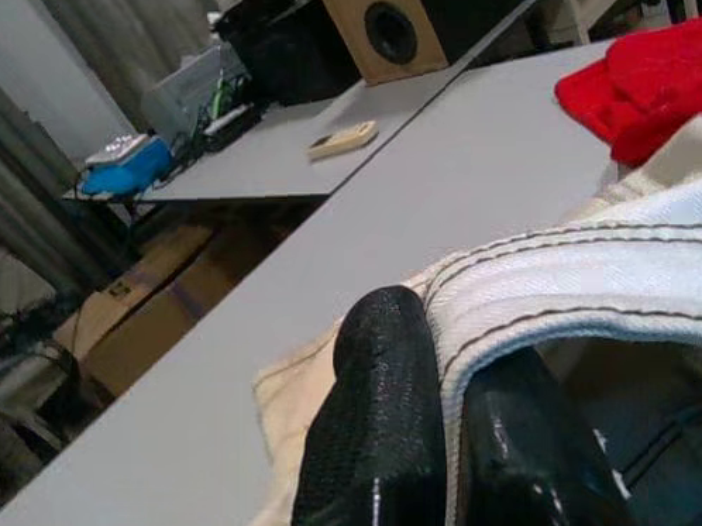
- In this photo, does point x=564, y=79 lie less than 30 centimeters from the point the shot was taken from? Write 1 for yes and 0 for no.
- 0
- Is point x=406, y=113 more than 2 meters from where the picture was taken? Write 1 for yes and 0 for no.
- 0
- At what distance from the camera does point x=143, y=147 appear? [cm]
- Approximately 126.8 centimeters.
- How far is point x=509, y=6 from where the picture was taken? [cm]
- Around 95.1 centimeters.
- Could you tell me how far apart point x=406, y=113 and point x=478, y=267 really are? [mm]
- My estimate is 775 millimeters.
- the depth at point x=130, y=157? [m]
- I'd say 1.249 meters.
